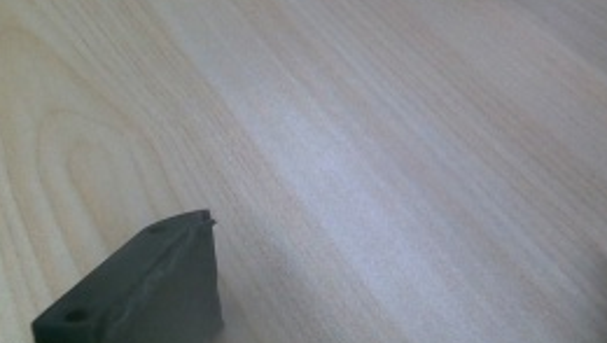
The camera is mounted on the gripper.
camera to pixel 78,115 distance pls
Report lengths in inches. About 5.3in.
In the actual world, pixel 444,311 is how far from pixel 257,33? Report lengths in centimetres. About 9.0cm.
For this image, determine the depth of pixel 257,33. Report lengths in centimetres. About 14.4cm.
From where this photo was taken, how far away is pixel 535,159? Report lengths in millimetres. About 111mm.
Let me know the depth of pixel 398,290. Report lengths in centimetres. About 9.9cm.
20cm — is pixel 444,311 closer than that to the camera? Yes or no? Yes.
